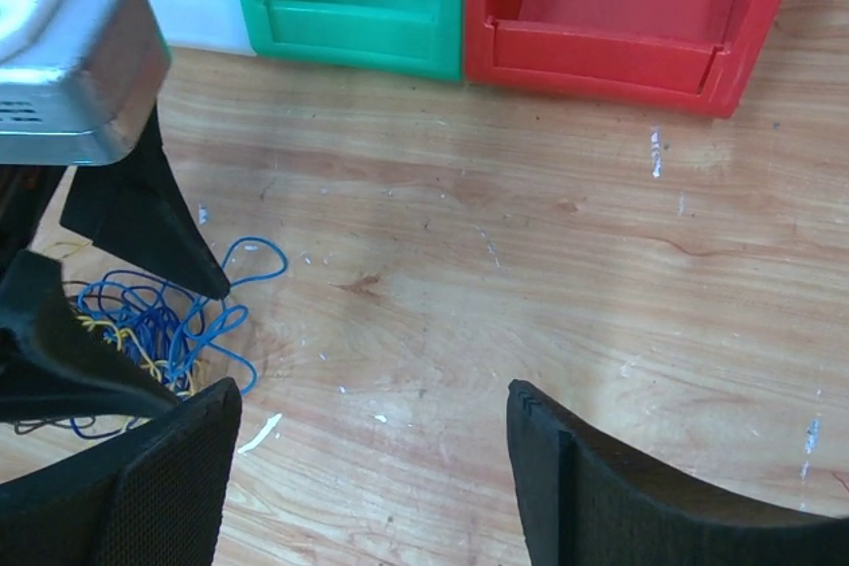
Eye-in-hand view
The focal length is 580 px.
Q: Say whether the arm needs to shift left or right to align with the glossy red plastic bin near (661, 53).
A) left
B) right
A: B
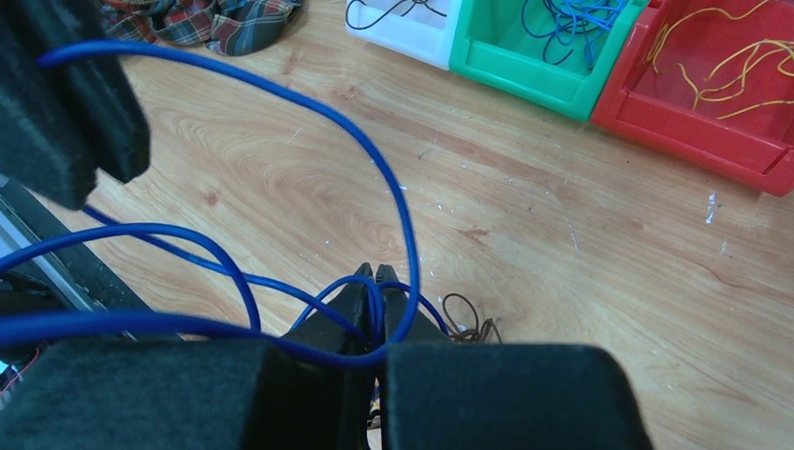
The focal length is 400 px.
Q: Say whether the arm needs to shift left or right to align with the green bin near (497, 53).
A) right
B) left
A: A
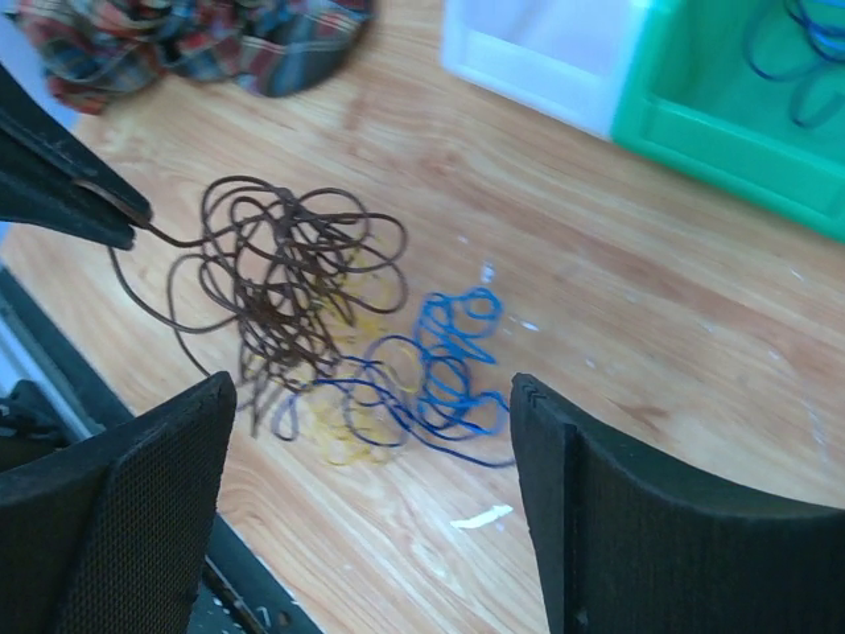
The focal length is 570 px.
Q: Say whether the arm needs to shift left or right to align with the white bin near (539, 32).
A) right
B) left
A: A
